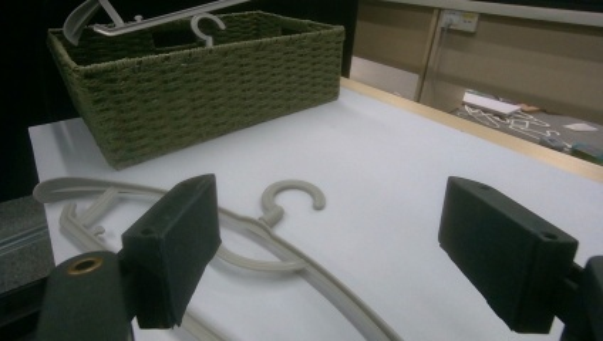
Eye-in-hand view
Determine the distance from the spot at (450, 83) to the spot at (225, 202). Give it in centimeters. 175.3 cm
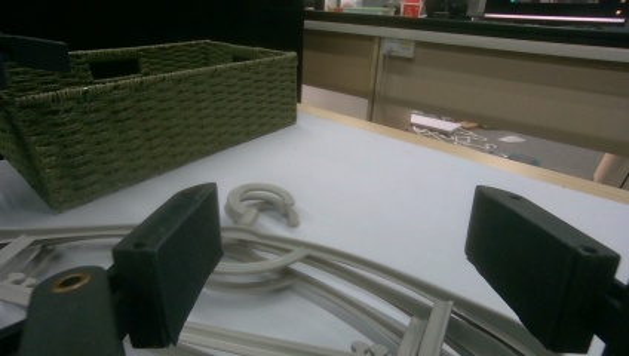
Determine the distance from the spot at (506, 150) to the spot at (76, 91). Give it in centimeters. 234.5 cm
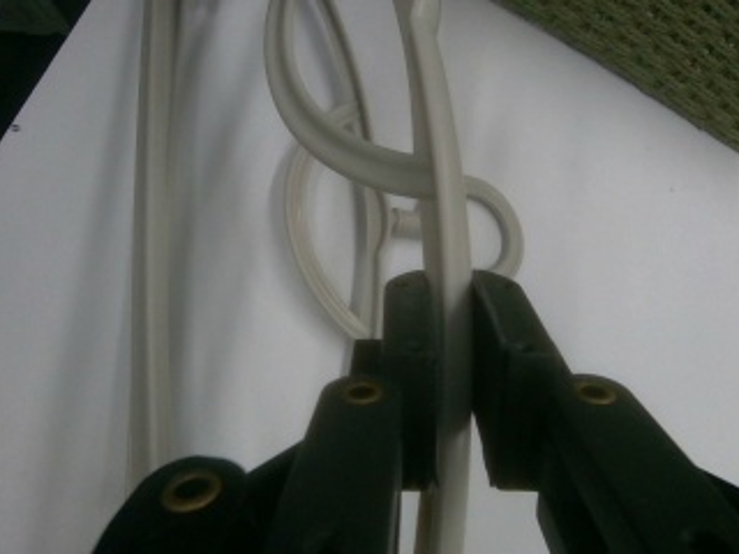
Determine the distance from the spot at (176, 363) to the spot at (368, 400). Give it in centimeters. 15.1 cm
